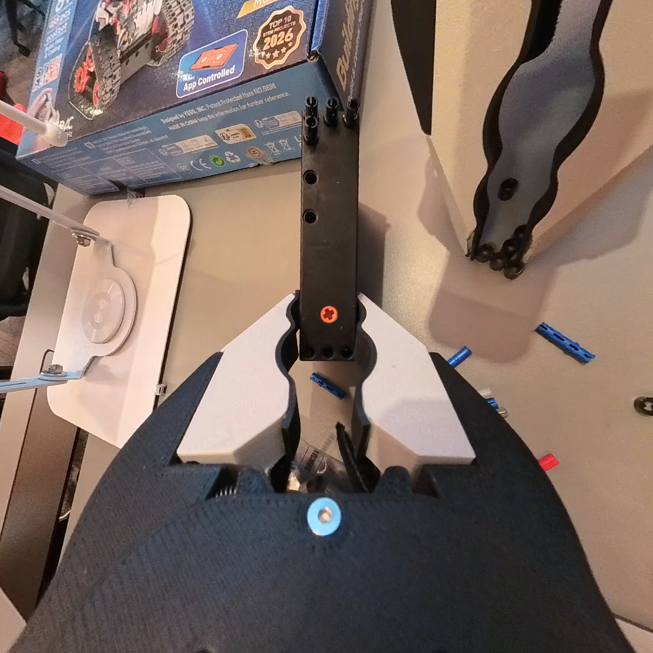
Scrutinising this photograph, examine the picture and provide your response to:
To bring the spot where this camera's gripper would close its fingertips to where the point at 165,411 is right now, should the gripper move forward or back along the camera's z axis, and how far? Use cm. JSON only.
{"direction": "back", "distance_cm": 7.8}

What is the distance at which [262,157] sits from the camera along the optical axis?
203 mm

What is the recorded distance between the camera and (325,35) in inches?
5.27

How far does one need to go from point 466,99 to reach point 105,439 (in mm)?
338

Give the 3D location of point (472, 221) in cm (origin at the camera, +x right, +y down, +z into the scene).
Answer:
(6.4, -4.6, 12.0)

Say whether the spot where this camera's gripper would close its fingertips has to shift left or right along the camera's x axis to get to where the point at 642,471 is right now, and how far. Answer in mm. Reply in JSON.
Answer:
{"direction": "right", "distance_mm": 131}

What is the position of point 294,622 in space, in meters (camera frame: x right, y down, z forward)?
(-0.004, 0.041, 0.038)

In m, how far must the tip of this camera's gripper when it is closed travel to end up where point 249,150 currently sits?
0.13

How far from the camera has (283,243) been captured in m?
0.20

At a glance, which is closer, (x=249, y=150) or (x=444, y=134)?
(x=444, y=134)

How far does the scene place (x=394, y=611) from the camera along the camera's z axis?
0.128 ft

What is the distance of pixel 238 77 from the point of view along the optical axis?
150mm

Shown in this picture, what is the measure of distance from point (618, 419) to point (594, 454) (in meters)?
0.02

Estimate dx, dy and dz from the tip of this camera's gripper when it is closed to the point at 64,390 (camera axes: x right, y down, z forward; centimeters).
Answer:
(-26.7, 8.1, 12.8)

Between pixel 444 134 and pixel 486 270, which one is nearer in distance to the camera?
pixel 444 134

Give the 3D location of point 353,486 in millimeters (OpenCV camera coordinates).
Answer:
(15, 91, 156)

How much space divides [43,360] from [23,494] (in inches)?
5.64

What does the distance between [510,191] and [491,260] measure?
3.5 centimetres

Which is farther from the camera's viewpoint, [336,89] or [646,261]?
[336,89]

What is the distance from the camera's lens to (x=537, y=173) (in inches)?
5.54

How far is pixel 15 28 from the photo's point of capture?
2301mm

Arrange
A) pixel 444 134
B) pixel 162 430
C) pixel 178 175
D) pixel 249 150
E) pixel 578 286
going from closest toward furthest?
pixel 162 430 < pixel 444 134 < pixel 578 286 < pixel 249 150 < pixel 178 175

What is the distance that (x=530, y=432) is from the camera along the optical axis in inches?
5.12

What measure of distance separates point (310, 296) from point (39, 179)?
1.29 meters

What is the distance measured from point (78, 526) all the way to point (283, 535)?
0.129 feet

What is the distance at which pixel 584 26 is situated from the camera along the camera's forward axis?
14.0cm

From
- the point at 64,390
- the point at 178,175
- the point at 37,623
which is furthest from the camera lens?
the point at 64,390
